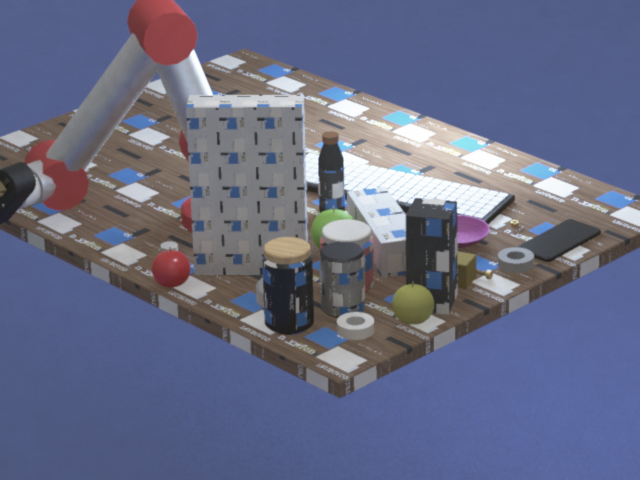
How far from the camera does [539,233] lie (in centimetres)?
418.9

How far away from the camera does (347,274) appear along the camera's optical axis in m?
3.88

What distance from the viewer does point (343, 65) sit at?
24.247 feet

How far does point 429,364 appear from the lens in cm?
565.8

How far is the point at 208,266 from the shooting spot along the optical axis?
406.4cm

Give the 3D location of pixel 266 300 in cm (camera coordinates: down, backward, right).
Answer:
(9.9, -386.0, -8.7)

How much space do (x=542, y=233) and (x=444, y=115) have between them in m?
2.87

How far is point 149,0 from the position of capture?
4.07 m

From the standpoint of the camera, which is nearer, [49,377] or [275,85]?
[275,85]

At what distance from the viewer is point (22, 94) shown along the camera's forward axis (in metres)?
7.24

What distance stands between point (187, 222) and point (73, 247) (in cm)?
20.8

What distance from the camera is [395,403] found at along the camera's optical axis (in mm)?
5495

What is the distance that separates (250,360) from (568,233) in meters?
1.67

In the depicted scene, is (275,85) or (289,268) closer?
(289,268)

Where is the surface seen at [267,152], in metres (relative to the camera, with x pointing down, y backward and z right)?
(-0.147, -3.963, -0.088)

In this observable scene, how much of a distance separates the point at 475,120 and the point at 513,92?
24.4 centimetres
